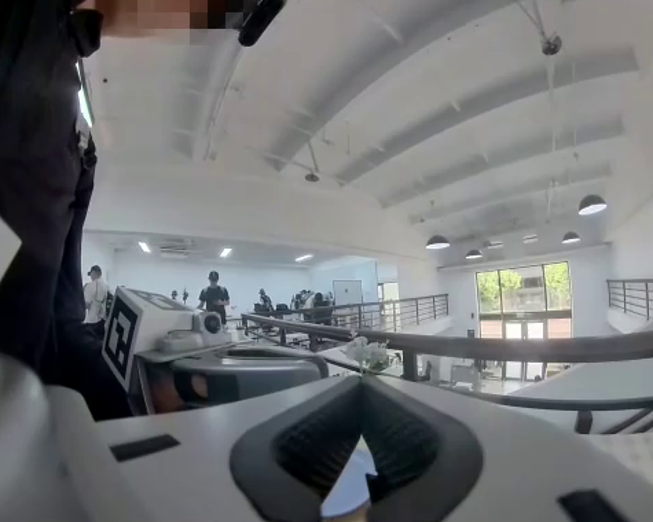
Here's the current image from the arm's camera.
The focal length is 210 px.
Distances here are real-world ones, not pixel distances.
Q1. Calculate the distance from point (x=518, y=309) to point (x=253, y=278).
A1. Straight line: 29.2 feet.

Q2. Measure the straight-line distance from point (x=359, y=136) to point (x=274, y=214).
A2. Approximately 6.4 feet.

Q3. does point (x=518, y=309) sit closer to the lens than point (x=466, y=143) does
Return a boolean.
A3. False

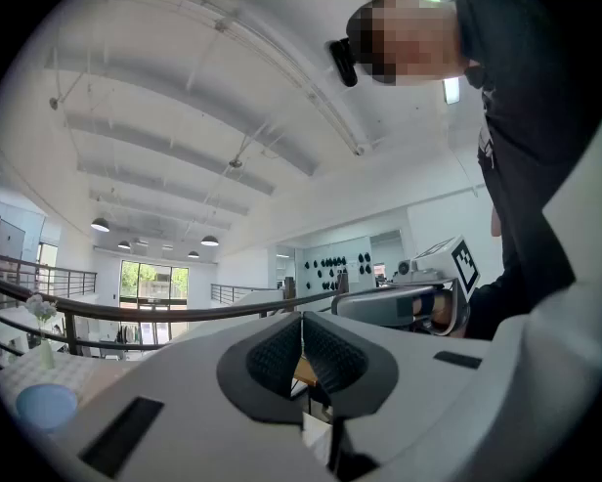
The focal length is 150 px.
Q4. Calculate the distance from point (x=352, y=146) to point (x=355, y=181).
A4. Straight line: 2.1 feet.

Q5. Measure the straight-line distance from point (x=313, y=288) to point (x=427, y=174).
A5. Approximately 14.9 feet.

Q6. does point (x=352, y=146) sit closer to the lens than point (x=224, y=203) does
Return a boolean.
A6. True

